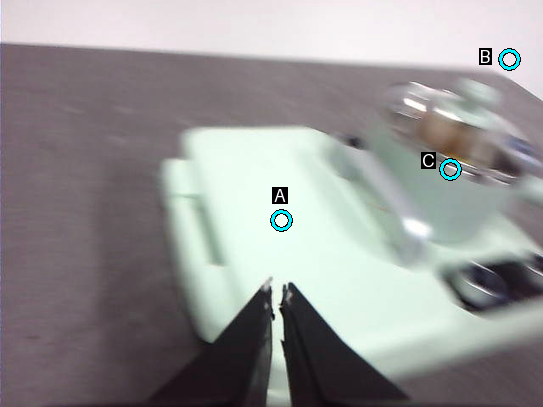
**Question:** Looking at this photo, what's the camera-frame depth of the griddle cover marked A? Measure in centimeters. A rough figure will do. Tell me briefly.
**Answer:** Its depth is about 32 centimeters.

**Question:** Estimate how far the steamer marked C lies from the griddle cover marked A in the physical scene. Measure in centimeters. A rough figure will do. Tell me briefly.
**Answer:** Straight line: 15 centimeters.

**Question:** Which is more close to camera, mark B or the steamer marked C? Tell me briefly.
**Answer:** Looks like the steamer marked C.

